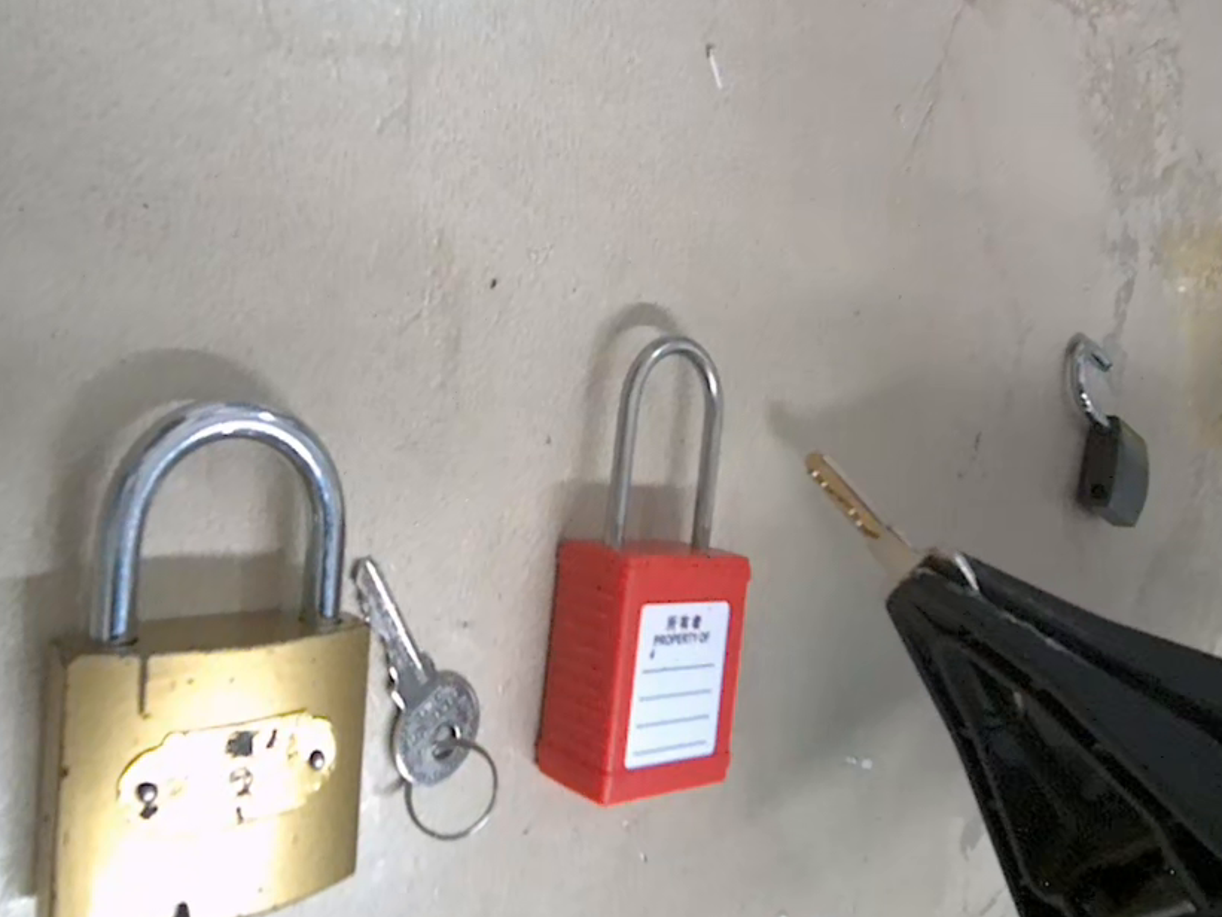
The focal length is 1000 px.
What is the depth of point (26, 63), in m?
0.137
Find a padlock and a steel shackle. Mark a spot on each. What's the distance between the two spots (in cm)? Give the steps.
Padlock: pixel (212, 712), depth ~ 14.3 cm
Steel shackle: pixel (191, 426), depth ~ 14.4 cm
Difference in the image plane ~ 3.8 cm
Depth difference = 14.4 - 14.3 = 0.1 cm
Distance = sqrt(difference in the image plane**2 + depth difference**2) = sqrt(3.8**2 + 0.1**2) = 3.8 cm
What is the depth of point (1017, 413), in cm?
32.9
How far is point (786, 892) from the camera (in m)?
0.265
